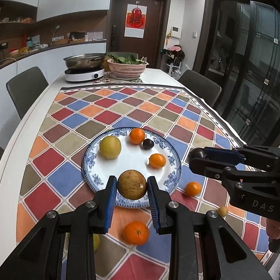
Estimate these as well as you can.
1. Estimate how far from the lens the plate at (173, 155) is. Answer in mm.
307 mm.
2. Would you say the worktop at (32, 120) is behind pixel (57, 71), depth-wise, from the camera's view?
No.
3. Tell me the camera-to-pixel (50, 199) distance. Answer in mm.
192 mm.
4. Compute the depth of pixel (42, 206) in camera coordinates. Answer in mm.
177 mm.
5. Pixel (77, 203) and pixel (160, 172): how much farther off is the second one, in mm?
75 mm.
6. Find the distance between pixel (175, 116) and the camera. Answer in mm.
464 mm.
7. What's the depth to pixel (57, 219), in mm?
56 mm.
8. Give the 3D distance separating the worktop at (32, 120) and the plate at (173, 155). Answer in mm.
478 mm.
